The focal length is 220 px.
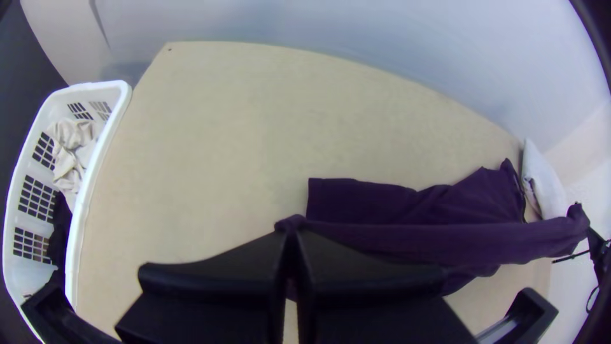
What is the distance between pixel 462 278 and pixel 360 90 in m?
0.335

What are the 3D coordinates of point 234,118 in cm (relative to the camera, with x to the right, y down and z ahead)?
(-7.4, -7.7, 28.1)

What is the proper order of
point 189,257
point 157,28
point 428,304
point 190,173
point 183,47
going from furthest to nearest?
point 157,28, point 183,47, point 190,173, point 189,257, point 428,304

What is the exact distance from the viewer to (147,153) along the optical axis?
9.90 inches

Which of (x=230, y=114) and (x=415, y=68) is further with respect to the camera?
(x=415, y=68)

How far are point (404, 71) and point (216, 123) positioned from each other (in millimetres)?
476

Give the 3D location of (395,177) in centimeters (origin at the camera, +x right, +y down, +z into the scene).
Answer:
(14.3, 0.2, 27.4)

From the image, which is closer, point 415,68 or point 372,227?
point 372,227

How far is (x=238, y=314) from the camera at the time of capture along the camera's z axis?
3.7cm

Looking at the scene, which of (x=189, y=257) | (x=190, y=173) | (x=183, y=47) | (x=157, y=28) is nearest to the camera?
(x=189, y=257)

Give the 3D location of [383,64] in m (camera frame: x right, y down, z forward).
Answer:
(0.233, -0.279, 0.463)

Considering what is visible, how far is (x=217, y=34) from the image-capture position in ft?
1.465

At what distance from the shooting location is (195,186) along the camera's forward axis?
0.798 feet

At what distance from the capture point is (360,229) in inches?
9.12

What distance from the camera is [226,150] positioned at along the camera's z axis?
0.864 feet

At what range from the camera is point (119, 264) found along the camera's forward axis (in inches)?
7.71

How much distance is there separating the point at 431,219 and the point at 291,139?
0.217 m

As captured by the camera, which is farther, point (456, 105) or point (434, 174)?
point (456, 105)

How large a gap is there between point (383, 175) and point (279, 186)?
137 millimetres

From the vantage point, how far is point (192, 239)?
0.725 ft

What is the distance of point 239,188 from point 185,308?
21.4 cm

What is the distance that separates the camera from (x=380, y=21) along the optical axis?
0.358m

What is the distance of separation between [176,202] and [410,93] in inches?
16.30
